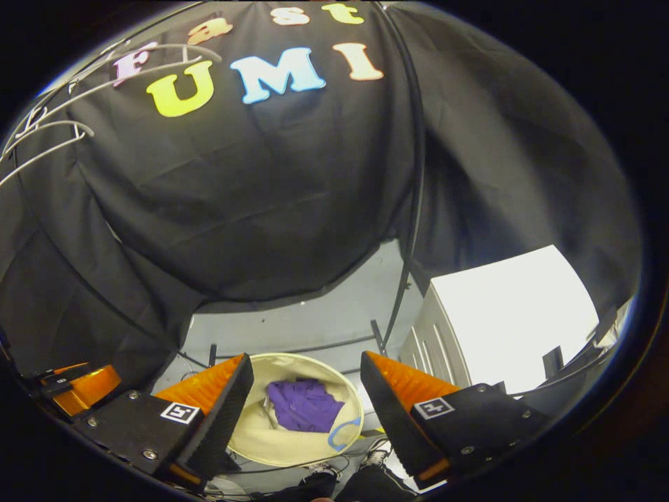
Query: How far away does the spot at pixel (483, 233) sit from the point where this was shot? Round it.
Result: About 0.73 metres
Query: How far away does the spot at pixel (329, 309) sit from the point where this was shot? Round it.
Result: About 1.04 metres
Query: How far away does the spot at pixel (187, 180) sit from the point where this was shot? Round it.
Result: About 0.76 metres
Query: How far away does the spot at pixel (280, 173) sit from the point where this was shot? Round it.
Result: About 0.88 metres
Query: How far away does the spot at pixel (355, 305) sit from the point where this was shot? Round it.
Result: About 1.04 metres
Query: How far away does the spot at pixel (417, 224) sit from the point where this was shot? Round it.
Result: About 0.37 metres
